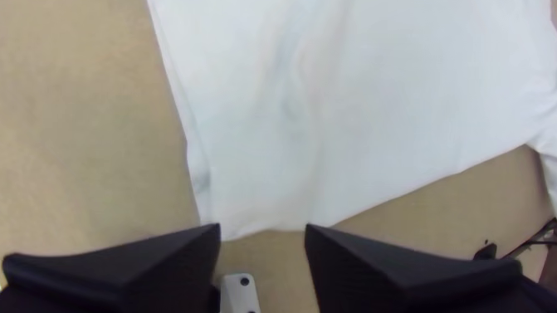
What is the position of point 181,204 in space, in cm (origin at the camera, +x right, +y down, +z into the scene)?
(-7.8, 3.9, 21.8)

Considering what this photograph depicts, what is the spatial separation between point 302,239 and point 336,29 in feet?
0.59

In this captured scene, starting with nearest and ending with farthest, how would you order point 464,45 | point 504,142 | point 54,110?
point 54,110
point 464,45
point 504,142

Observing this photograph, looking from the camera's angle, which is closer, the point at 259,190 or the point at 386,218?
the point at 259,190

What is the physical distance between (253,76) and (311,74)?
0.152 ft

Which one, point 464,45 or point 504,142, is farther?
point 504,142

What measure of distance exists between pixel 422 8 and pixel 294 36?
0.463 ft

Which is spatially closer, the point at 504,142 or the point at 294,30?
the point at 294,30

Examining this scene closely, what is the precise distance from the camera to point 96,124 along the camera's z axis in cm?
19.8

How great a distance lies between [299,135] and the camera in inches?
8.85

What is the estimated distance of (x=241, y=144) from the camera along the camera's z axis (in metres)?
0.22

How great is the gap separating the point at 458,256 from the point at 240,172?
10.89 inches

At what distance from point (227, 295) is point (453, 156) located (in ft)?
0.85

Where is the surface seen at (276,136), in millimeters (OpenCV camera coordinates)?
(-1, -15, 222)

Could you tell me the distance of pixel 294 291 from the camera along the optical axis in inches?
9.68

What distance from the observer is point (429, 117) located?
0.803ft

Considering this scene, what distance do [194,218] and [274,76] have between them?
0.426 feet

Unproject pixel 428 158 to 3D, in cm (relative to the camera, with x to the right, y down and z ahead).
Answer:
(14.6, 0.2, 25.1)

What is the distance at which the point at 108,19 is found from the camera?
187mm

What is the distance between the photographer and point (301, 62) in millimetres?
218

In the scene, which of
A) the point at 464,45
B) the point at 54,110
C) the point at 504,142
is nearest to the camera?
the point at 54,110

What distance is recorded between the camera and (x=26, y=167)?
0.19m

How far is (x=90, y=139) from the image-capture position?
198 mm
